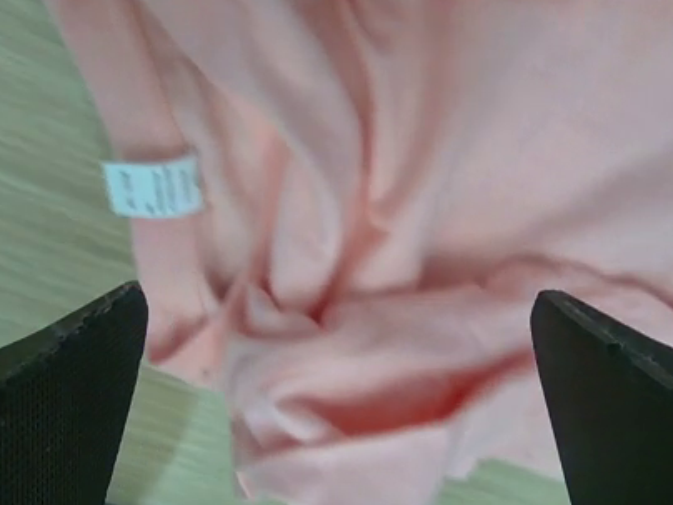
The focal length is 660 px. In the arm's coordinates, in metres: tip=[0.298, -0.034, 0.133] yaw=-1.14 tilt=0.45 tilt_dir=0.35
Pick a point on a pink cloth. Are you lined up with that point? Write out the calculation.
Pink cloth: at (470, 69)
Spot straight below the gripper: (334, 140)
Offset right in the picture ≈ 0.051 m
Offset up in the picture ≈ 0.028 m
Picture right, in the arm's axes = (cos(yaw), sin(yaw)) = (cos(-1.14), sin(-1.14)) = (0.418, -0.909)
Picture up, in the arm's axes = (-sin(yaw), cos(yaw)) = (0.909, 0.418)
Move = offset right * picture right + offset up * picture up = 0.051 * (0.418, -0.909) + 0.028 * (0.909, 0.418) = (0.047, -0.035) m
New position = tip + move = (0.298, -0.034) + (0.047, -0.035) = (0.345, -0.069) m
Length of the move = sqrt(0.047^2 + (-0.035)^2) = 0.059 m
Lined up (within 0.02 m)? 0.059 >= 0.02, so no
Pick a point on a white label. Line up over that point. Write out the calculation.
White label: at (142, 189)
Spot straight below the gripper: (334, 140)
Offset right in the picture ≈ -0.074 m
Offset up in the picture ≈ -0.015 m
Picture right, in the arm's axes = (cos(yaw), sin(yaw)) = (cos(-1.14), sin(-1.14)) = (0.418, -0.909)
Picture up, in the arm's axes = (-sin(yaw), cos(yaw)) = (0.909, 0.418)
Move = offset right * picture right + offset up * picture up = -0.074 * (0.418, -0.909) + (-0.015) * (0.909, 0.418) = (-0.045, 0.061) m
New position = tip + move = (0.298, -0.034) + (-0.045, 0.061) = (0.253, 0.027) m
Length of the move = sqrt((-0.045)^2 + 0.061^2) = 0.076 m
Lined up to begin with (within 0.02 m)? 0.076 >= 0.02, so no
